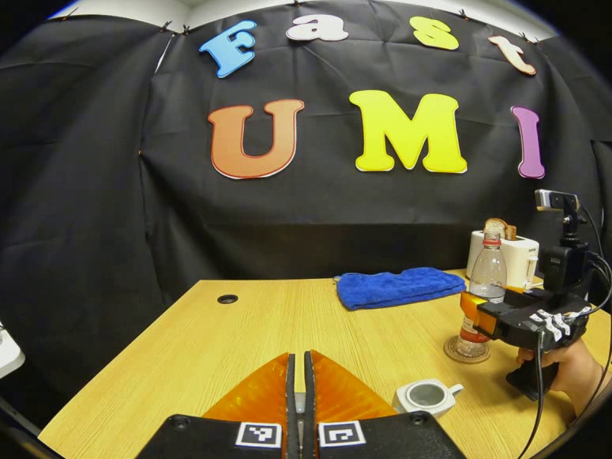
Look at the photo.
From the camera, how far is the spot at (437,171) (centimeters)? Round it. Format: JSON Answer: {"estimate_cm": 65}
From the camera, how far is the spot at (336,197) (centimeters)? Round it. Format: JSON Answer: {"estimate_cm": 70}
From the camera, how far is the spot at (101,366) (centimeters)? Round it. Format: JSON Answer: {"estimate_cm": 48}
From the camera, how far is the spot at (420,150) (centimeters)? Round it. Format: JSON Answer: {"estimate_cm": 65}
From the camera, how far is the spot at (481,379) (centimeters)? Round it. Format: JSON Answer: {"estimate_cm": 24}
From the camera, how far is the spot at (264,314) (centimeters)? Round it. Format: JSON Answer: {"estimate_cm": 51}
